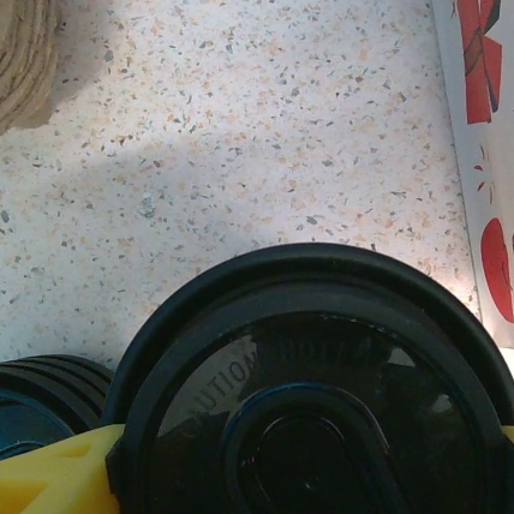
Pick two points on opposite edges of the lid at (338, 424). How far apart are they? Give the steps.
Real size ≈ 6.8 cm
Edges: (125, 426), (498, 424)
Size in pixels = √((498 − 125)² + (426 − 424)²) = 373 px
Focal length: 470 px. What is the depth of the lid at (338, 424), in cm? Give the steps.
Distance = focal length × real size / size in pixels = 470 × 6.8 / 373 = 8.6 cm
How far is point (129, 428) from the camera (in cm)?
8.5
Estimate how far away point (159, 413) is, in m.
0.084
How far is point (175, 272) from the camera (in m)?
0.205
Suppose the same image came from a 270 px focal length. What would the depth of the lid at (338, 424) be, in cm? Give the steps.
Distance = focal length × real size / size in pixels = 270 × 6.8 / 373 = 4.9 cm
